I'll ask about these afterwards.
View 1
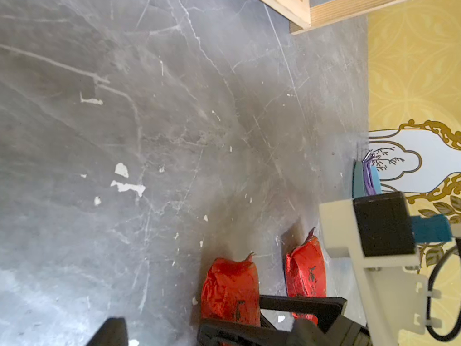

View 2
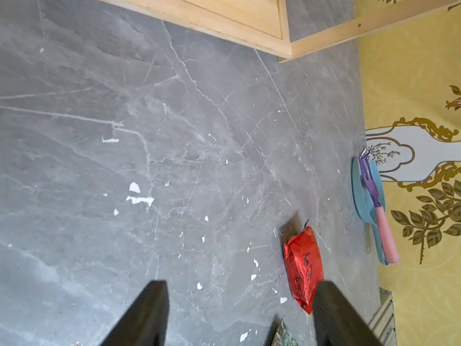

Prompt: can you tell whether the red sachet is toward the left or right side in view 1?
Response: Right

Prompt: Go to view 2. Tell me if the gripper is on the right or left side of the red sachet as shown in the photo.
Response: Left

